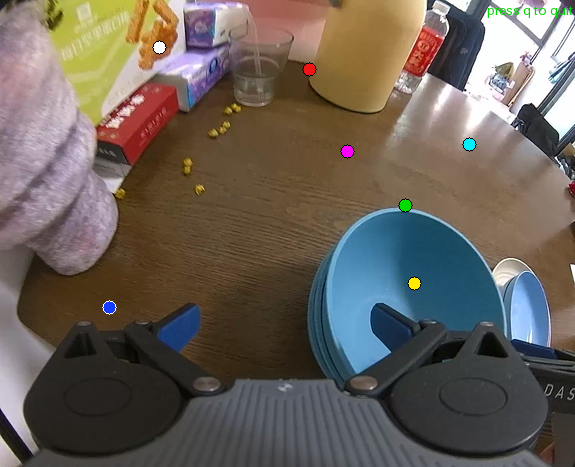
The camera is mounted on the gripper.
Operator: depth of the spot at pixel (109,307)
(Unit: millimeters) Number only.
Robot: 213
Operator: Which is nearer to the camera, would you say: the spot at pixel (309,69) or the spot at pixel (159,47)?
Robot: spot at pixel (159,47)
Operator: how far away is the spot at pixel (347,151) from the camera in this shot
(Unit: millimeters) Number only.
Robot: 345
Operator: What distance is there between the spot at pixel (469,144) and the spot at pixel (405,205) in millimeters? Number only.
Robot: 288
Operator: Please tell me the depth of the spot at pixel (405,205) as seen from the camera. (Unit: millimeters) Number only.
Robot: 324
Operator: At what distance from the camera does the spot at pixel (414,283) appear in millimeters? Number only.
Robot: 213
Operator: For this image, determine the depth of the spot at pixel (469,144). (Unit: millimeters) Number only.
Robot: 435
